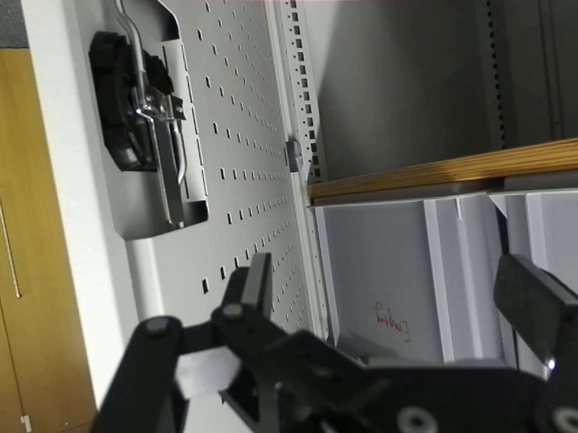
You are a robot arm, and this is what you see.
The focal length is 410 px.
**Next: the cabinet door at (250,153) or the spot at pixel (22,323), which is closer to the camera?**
The cabinet door at (250,153), it seems.

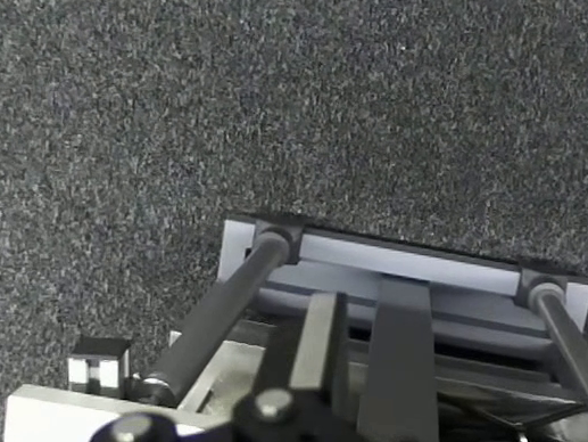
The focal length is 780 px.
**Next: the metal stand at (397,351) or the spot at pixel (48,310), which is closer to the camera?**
The metal stand at (397,351), it seems.

